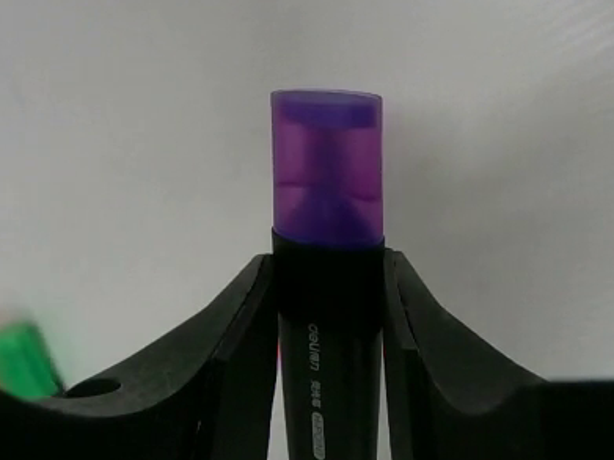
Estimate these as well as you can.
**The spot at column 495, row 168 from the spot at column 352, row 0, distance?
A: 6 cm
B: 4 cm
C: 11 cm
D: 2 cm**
A

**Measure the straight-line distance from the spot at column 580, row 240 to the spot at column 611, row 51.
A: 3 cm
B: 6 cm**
B

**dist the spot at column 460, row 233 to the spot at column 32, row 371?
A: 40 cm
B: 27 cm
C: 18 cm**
C

